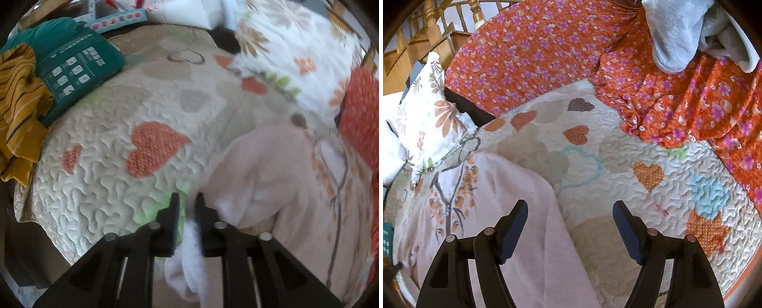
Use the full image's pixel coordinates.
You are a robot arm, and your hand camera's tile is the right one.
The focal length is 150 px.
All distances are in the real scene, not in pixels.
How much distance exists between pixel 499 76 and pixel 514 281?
559 mm

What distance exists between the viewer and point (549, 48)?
373mm

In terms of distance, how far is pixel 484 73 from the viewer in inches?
14.63

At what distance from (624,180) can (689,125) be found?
18.8 cm

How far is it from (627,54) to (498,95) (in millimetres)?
467

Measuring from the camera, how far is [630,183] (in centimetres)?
22.2

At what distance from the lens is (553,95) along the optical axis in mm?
457

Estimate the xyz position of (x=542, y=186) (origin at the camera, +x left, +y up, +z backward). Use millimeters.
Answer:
(47, -41, -245)

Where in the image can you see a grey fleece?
(679, 30)

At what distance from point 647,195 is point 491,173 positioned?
0.966 ft

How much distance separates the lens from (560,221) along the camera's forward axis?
199 mm

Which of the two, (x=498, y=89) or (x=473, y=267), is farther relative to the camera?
(x=498, y=89)

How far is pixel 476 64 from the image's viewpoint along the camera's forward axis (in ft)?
1.10

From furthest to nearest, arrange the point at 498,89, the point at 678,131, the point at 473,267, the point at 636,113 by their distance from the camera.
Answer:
the point at 498,89, the point at 636,113, the point at 678,131, the point at 473,267

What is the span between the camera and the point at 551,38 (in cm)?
34.9

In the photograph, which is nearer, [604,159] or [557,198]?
[557,198]

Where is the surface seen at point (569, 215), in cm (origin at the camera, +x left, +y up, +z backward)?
(0.0, -8.0, -21.4)

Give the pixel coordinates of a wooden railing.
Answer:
(430, 30)

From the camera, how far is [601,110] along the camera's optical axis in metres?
0.36
